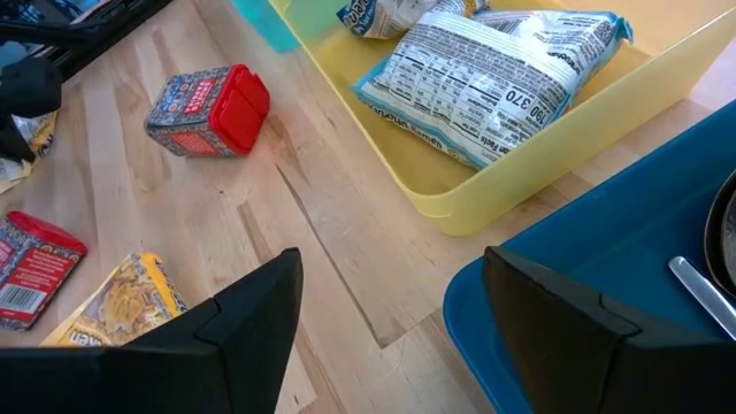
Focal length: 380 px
Input: Tell me whether the jaws would still fall short of the yellow tray at (x=461, y=197) once pushed 32 millimetres along their axis. Write 1 for yes and 0 for no.
Output: 1
Input: Which one's closer to the fingers, the blue tray at (x=610, y=240) or the small red spice box at (x=205, y=119)?
Output: The blue tray
Input: Which way should the end effector shift to line up with the yellow tray at (x=461, y=197), left or right?
Output: Right
Input: What's the along-axis gap between the gripper tips and the red cap at (x=31, y=224)? In millimeters, please. No need to be exact. Spell it out.
Output: One hundred eighty-five millimetres
Input: Determine the left-right offset of the red cap at (x=31, y=224) from the fingertips. In millimeters, please. No need to be exact. Spell it out.
Output: Left: two hundred eighty-eight millimetres
